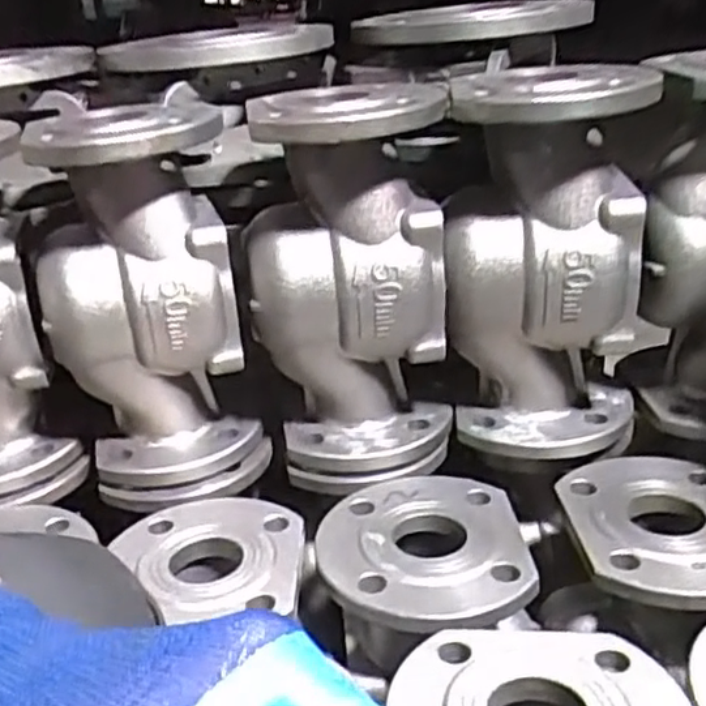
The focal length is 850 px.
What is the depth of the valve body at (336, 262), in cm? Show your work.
Edges: (343, 86), (351, 492)
True size ≈ 31.5 cm
Apparent size = √((351 - 343)² + (492 - 86)²) = 406 px
Depth = focal length · true size / apparent size = 850 · 31.5 / 406 = 65.9 cm
